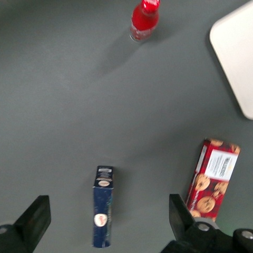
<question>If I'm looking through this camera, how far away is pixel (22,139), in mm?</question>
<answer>513 mm</answer>
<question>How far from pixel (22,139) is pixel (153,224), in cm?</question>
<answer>41.7 cm</answer>
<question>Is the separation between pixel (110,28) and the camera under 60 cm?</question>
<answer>Yes</answer>
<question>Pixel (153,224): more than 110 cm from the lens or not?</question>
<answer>No</answer>
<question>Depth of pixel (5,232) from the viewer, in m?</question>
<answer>0.101 m</answer>
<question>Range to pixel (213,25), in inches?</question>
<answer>18.7 in</answer>
